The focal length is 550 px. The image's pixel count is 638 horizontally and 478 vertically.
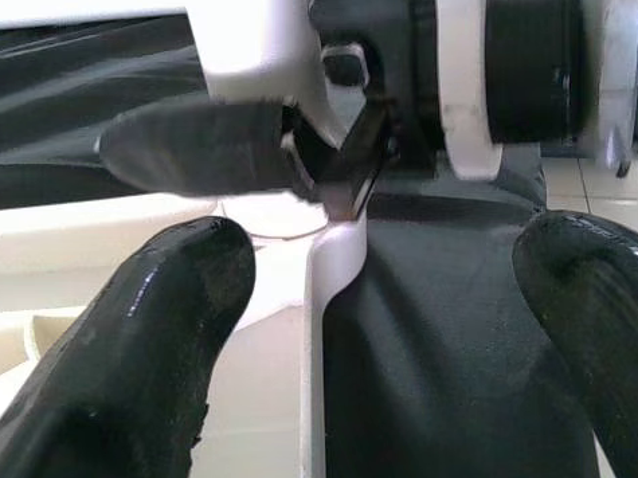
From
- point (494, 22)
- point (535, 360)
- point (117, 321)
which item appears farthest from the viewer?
point (535, 360)

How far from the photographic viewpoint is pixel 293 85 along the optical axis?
151mm

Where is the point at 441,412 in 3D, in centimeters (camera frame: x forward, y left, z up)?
(19.5, -4.3, -6.2)

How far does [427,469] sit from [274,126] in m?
0.12

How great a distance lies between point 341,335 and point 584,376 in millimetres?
149

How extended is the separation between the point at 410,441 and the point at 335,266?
0.07m

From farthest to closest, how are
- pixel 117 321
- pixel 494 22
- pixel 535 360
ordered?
pixel 535 360 → pixel 494 22 → pixel 117 321

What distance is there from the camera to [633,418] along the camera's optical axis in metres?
0.07

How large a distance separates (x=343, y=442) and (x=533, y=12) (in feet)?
0.48

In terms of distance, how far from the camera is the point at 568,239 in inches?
3.20

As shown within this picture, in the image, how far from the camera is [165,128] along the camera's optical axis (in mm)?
140

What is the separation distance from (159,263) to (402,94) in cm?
7.9

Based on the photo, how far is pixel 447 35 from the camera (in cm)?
11.9

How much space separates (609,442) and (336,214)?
8.1cm

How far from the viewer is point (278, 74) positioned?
0.15m

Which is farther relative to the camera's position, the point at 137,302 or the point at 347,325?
the point at 347,325

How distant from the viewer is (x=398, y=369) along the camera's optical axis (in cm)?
21.0

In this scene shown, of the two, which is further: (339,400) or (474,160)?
(339,400)

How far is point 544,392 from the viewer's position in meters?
0.19

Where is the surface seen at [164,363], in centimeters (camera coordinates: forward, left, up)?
(6.8, 1.9, -1.5)

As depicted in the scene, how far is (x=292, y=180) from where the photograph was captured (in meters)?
0.14

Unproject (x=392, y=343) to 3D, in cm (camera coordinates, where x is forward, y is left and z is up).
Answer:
(21.8, -2.9, -4.1)

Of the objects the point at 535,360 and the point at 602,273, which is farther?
the point at 535,360
